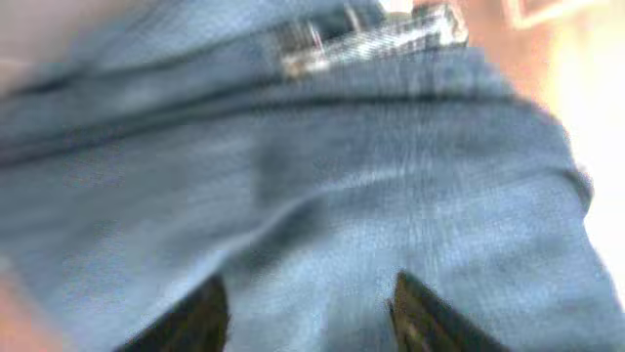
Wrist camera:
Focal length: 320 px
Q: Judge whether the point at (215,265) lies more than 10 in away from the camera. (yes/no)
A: No.
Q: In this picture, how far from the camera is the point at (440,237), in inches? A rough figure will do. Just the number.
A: 7
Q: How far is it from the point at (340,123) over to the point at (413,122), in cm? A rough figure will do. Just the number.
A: 4
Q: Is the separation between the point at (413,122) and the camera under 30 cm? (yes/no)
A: Yes.
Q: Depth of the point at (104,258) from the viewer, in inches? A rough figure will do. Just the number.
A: 7
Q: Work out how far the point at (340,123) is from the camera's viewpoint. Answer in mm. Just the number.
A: 159
